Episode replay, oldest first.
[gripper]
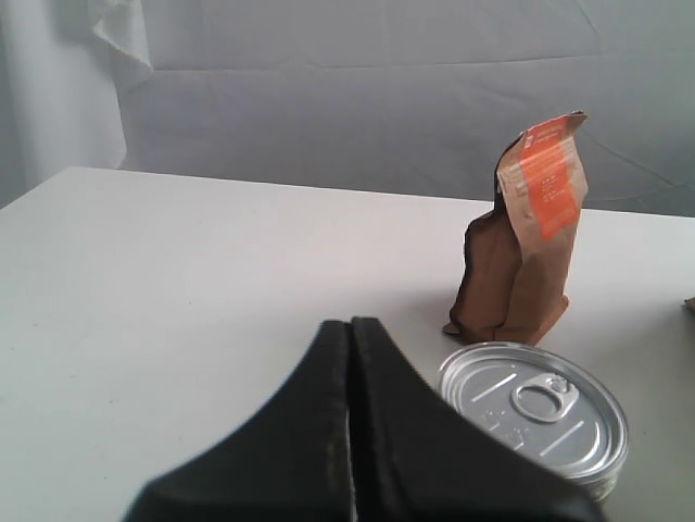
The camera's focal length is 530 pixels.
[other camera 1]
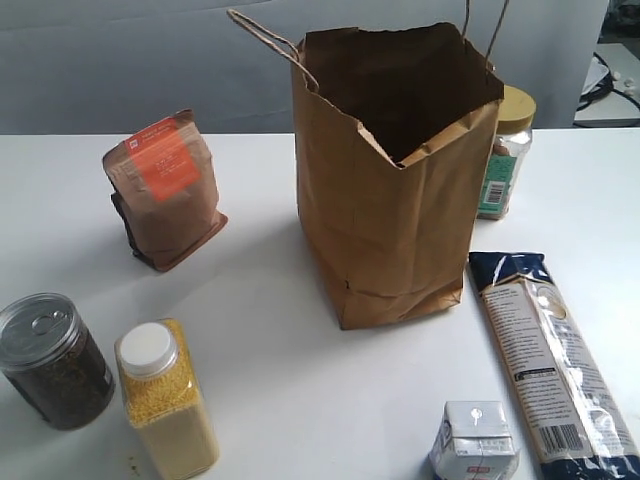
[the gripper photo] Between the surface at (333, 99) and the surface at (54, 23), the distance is 42.1 centimetres.
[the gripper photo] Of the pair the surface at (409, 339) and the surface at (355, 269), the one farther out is the surface at (355, 269).
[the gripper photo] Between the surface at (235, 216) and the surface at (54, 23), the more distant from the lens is the surface at (54, 23).
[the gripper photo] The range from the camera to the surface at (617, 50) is 79.6 centimetres.
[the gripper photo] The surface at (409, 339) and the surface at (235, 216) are 26.7 centimetres apart.
